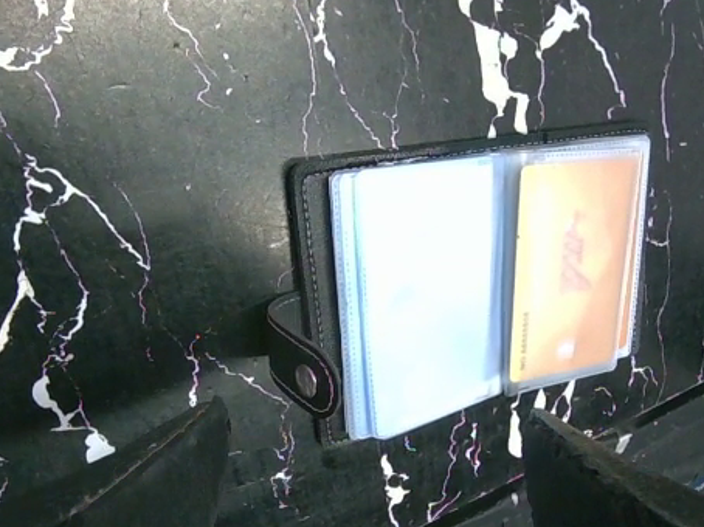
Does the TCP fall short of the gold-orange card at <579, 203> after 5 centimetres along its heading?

Yes

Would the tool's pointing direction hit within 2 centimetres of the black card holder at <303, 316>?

No

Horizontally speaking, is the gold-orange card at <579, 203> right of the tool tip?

Yes

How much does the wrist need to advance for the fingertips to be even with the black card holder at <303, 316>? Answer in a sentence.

In the pointing direction, the distance still to close between the jaws and the black card holder at <303, 316> is 5.6 centimetres.

